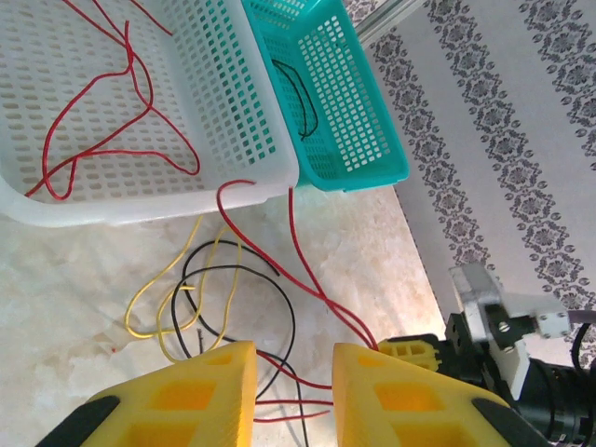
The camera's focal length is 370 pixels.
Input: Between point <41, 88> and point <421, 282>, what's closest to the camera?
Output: point <41, 88>
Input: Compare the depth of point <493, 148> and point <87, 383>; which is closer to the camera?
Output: point <87, 383>
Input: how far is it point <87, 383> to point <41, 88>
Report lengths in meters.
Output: 0.254
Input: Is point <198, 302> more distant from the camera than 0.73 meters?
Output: No.
